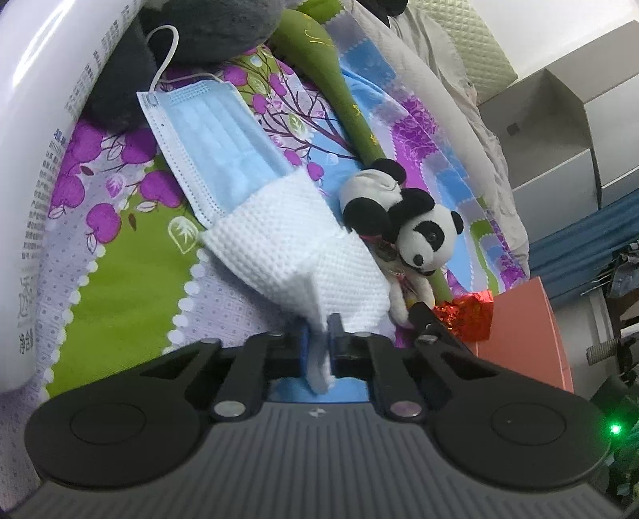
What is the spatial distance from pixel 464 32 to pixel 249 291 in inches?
72.53

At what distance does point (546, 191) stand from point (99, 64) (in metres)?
2.22

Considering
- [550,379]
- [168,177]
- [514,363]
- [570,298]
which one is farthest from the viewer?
[570,298]

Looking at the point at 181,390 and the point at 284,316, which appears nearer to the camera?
the point at 181,390

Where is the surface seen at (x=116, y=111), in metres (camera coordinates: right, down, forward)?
(-0.106, -0.073, 0.118)

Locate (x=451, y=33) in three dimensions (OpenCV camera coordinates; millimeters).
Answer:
(744, -1217, 1216)

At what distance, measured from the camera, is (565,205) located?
161.1 centimetres

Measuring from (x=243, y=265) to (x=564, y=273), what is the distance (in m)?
2.48

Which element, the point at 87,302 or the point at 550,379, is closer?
the point at 87,302

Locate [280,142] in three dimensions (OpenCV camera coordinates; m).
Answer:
(-0.030, -0.086, 0.225)

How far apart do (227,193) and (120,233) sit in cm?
6.4

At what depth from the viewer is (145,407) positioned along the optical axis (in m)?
0.05

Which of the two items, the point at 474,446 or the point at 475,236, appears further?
the point at 475,236

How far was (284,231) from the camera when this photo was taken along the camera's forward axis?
0.16 m

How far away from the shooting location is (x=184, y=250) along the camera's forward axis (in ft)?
0.45

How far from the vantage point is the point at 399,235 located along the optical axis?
21.6 cm

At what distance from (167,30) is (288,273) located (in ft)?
0.51

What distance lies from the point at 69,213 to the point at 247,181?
104 millimetres

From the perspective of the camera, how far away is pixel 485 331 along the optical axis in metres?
0.26

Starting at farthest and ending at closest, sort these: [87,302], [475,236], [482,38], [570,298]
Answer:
1. [570,298]
2. [482,38]
3. [475,236]
4. [87,302]

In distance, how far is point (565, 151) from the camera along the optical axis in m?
1.34

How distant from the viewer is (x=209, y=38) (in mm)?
140

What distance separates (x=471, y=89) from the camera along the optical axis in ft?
3.11
